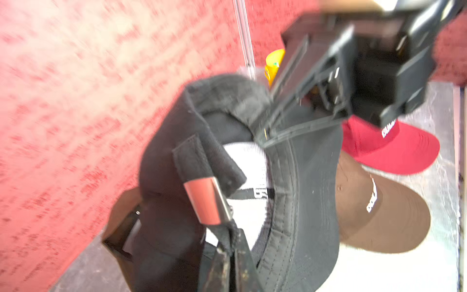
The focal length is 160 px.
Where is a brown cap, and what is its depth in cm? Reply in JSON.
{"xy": [383, 213], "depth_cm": 30.3}
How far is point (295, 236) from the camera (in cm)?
15.4
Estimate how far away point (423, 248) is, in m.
0.285
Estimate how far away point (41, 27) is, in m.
0.302
